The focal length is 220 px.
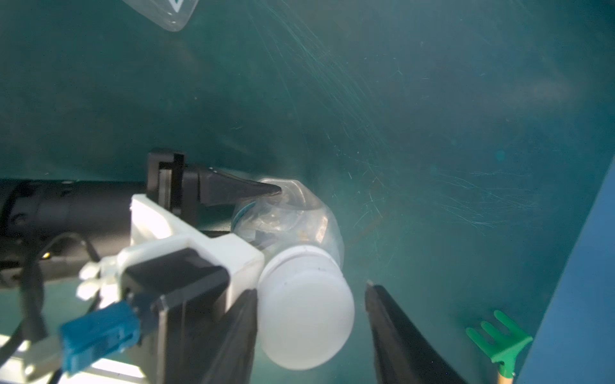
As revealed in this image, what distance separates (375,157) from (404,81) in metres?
0.095

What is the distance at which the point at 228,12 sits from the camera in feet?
0.712

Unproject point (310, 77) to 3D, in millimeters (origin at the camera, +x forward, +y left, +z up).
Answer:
(242, -3, 108)

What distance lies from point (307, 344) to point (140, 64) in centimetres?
25.7

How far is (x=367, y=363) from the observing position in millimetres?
298

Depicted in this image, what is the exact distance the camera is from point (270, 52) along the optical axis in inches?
9.05

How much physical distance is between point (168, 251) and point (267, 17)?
0.752 feet

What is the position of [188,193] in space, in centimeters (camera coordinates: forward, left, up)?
(15.4, 8.5, -0.8)

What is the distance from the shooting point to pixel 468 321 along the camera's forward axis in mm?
336

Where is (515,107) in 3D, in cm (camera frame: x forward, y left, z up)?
(31.7, -30.6, 10.0)

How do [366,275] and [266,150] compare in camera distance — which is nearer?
[266,150]

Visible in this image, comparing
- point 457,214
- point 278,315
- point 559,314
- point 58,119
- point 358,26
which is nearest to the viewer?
point 278,315

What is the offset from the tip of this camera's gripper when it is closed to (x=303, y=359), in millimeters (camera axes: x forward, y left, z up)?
(3, 3, -26)

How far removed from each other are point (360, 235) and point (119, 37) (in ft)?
1.037

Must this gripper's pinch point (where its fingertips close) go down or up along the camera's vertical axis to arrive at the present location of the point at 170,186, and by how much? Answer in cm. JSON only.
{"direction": "up", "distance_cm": 4.6}

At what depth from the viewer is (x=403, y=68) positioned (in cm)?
26.8

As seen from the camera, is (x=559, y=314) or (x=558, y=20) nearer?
(x=558, y=20)

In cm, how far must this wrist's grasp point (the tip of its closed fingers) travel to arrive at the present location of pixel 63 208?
15.7

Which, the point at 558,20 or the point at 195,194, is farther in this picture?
the point at 558,20

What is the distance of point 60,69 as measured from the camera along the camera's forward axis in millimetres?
190

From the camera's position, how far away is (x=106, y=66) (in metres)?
0.198

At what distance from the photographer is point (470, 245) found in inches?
12.67

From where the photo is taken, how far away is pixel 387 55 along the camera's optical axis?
0.262m

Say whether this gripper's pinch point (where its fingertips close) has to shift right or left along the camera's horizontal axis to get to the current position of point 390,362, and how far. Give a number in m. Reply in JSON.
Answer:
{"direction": "right", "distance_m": 0.029}

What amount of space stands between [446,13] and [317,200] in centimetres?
27.7

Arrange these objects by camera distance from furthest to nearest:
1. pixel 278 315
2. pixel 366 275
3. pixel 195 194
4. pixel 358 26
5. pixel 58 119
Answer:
pixel 366 275, pixel 358 26, pixel 58 119, pixel 195 194, pixel 278 315
